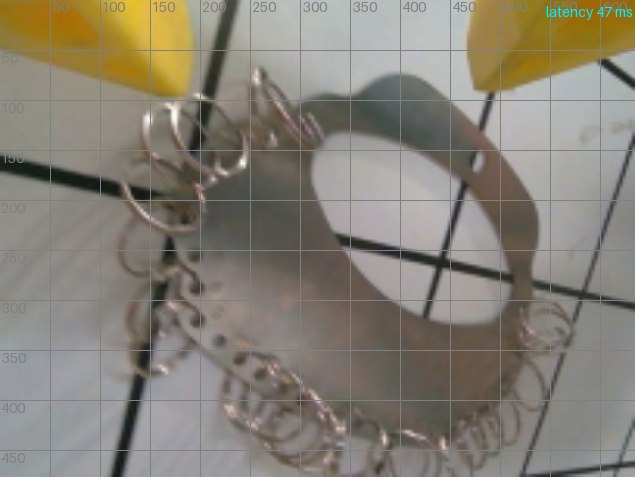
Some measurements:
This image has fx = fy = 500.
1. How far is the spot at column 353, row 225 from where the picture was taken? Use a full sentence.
Relative to the camera, the spot at column 353, row 225 sits at a depth of 0.165 m.
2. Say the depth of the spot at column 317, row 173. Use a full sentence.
In camera coordinates, the spot at column 317, row 173 has a depth of 0.155 m.
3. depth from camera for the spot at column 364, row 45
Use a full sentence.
The spot at column 364, row 45 appears at a camera distance of 0.153 m.
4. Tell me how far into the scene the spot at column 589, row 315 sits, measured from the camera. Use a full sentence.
The range from the camera to the spot at column 589, row 315 is 0.244 m.
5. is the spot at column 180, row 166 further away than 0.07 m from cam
Yes
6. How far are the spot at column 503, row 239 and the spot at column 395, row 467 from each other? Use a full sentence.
The estimated distance from the spot at column 395, row 467 to the spot at column 503, row 239 is 0.104 m.
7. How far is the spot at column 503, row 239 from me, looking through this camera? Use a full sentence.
From the lens, the spot at column 503, row 239 is about 0.202 m away.
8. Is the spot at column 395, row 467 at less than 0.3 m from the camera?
Yes
